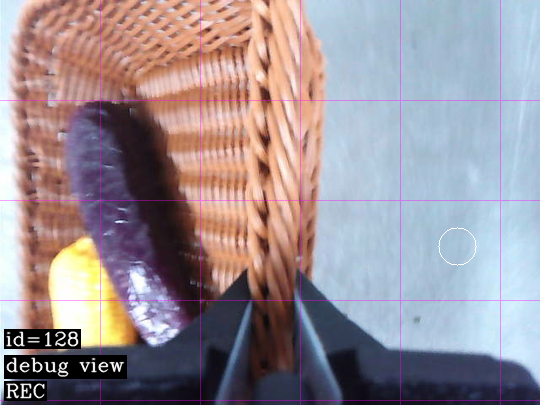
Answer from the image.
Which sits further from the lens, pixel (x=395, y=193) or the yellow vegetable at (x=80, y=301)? pixel (x=395, y=193)
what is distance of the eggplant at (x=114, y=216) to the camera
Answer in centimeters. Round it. ~19cm
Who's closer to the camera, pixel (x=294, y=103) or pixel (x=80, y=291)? pixel (x=294, y=103)
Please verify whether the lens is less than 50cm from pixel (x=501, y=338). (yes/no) yes
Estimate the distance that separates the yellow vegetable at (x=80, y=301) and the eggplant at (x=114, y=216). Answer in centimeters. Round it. ~5cm
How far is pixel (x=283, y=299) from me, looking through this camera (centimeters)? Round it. ~11cm
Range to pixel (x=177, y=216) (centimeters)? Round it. ~22cm
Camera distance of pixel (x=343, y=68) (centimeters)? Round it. ~36cm
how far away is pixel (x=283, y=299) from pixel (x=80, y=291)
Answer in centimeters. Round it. ~14cm
